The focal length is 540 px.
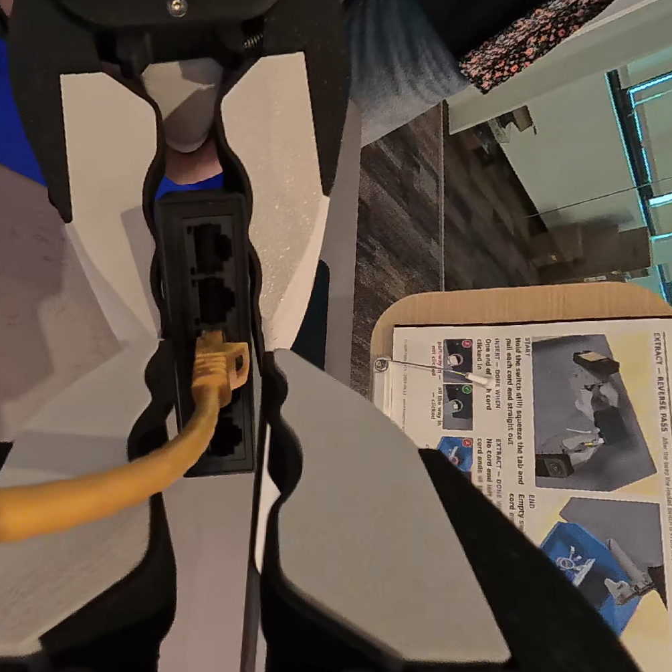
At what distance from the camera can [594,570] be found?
1.443 feet

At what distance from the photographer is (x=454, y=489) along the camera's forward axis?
0.292 feet

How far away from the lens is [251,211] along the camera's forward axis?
16.0cm

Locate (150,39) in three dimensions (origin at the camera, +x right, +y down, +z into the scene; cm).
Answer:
(-5.5, -8.4, 15.7)

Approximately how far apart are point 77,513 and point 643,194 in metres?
5.827

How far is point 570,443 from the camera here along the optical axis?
47.3cm

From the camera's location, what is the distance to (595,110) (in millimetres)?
4227

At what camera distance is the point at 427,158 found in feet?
11.010

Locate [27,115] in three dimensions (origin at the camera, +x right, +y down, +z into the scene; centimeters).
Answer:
(-8.7, -6.2, 14.4)

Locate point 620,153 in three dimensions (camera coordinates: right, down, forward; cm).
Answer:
(196.1, -126.7, 464.2)

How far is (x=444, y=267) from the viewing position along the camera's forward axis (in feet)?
11.099

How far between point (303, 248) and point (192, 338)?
0.043 metres

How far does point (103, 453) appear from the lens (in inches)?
3.25

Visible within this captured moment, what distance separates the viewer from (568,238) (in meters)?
5.251
